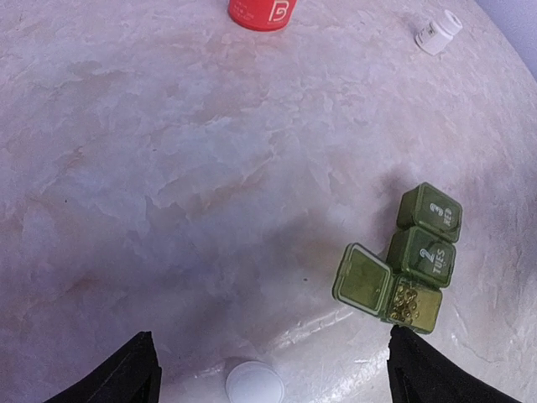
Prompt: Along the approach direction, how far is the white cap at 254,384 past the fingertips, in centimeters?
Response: 1.8cm from the fingertips.

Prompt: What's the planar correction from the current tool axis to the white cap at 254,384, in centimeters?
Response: The gripper should go 0.9cm to the left and 6.0cm down.

